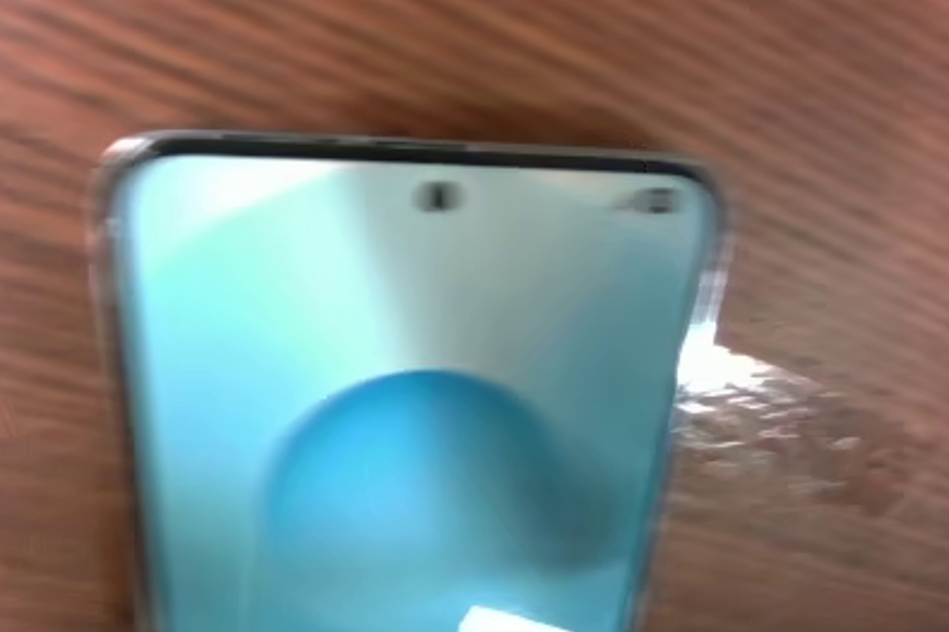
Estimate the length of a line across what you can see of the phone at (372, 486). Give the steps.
Physical size ≈ 6.9 cm
Edges: (135, 486), (661, 486)
Size in pixels = 661 − 135 = 526 px
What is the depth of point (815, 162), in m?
0.103
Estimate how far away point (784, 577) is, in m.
0.135
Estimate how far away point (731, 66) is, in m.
0.095
